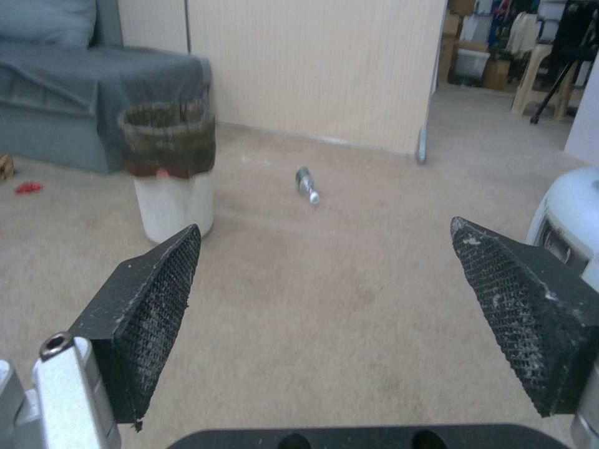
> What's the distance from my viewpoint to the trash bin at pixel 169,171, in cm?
It's 69.9 centimetres away.
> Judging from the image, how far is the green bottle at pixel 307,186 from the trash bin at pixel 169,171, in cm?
Roughly 47.5 centimetres.
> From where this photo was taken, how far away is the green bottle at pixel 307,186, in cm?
104.2 centimetres or so.
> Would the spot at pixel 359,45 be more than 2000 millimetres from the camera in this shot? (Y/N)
N
